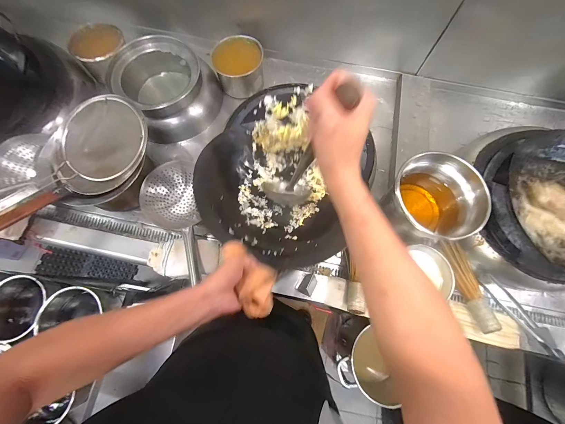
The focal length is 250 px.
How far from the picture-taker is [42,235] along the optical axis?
2.494 ft

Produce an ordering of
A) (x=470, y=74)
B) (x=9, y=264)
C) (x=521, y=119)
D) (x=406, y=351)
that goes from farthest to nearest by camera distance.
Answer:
(x=9, y=264), (x=470, y=74), (x=521, y=119), (x=406, y=351)

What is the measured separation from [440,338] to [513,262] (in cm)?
72.1

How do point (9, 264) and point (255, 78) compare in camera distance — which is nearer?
point (255, 78)

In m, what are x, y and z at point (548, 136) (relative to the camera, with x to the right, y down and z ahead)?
(0.805, -0.228, 0.744)

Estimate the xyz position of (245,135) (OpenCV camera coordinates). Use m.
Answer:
(-0.105, -0.218, 0.703)

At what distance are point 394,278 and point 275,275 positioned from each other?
21.4cm

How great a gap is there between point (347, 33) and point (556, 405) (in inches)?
75.34

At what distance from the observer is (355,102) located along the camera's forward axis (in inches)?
9.58

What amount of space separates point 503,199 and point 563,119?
1.989 ft

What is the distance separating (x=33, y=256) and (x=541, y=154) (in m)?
2.433

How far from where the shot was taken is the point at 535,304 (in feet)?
2.623

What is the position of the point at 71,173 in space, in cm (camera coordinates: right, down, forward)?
(-58.6, -10.8, 68.3)

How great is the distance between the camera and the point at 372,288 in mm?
283

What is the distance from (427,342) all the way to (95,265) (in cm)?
179.3

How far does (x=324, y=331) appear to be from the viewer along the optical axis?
1.348 metres

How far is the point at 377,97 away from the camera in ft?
3.254

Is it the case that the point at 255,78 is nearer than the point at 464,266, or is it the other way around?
the point at 464,266

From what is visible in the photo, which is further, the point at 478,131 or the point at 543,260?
the point at 478,131

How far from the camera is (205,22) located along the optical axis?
2.787 ft

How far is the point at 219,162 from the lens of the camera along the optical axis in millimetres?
652

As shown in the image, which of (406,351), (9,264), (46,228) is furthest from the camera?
(9,264)

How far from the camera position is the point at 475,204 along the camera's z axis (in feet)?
2.093
